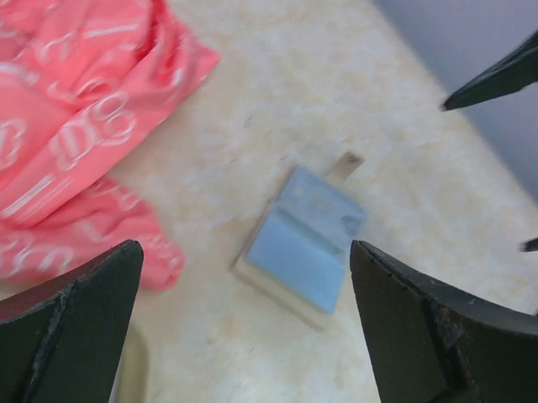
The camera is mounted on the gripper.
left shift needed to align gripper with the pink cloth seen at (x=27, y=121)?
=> yes
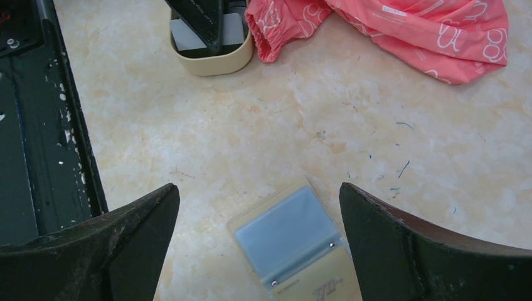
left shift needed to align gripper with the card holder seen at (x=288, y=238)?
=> no
